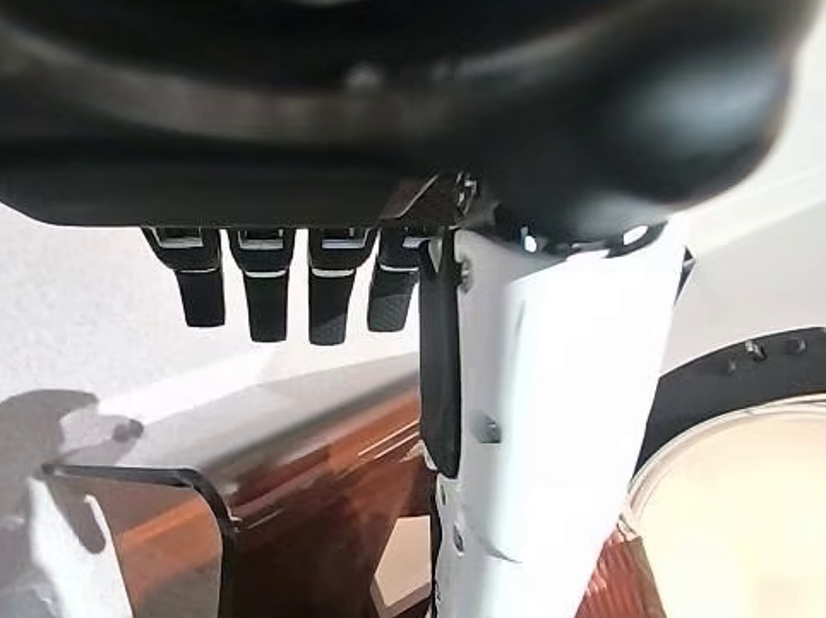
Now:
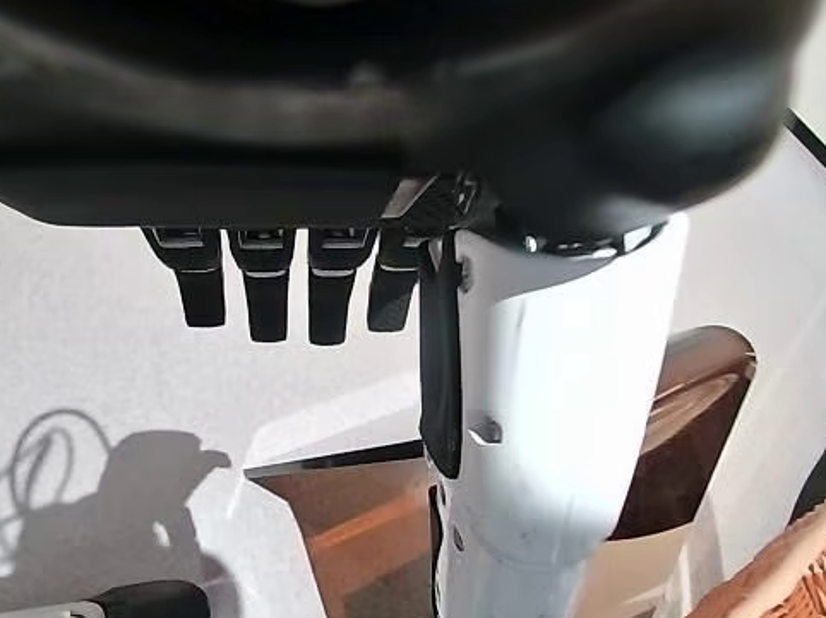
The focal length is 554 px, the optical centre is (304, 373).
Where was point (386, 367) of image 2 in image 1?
[214, 348]
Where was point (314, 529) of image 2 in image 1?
[124, 525]
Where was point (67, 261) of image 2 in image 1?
out of view
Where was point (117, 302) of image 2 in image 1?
out of view
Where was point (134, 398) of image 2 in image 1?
out of view
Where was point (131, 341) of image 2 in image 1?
out of view
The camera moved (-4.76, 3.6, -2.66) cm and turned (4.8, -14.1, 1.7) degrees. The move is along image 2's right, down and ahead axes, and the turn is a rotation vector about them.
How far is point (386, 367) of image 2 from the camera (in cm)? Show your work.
In image 1: (214, 348)
Lens distortion: small
Corrected for the turn = (214, 348) rotated by (-4.8, 14.1, -1.7) degrees = (351, 395)
Disparity in x = 351 - 386 = -35 px
Pixels from centre = 351 - 304 = 47 px
Depth = (focal length × move right - pixels from centre × move ahead) / disparity = (554 × (-4.76) - 47 × (-2.66)) / (-35) = (-2637.04 - (-125.02)) / (-35) = -2512.02 / (-35) = 71.8 cm
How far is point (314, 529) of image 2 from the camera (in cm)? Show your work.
In image 1: (124, 525)
Lens distortion: small
Corrected for the turn = (124, 525) rotated by (-4.8, 14.1, -1.7) degrees = (269, 571)
Disparity in x = 269 - 314 = -45 px
Pixels from centre = 269 - 304 = -35 px
Depth = (focal length × move right - pixels from centre × move ahead) / disparity = (554 × (-4.76) - (-35) × (-2.66)) / (-45) = (-2637.04 - 93.1) / (-45) = -2730.14 / (-45) = 60.7 cm
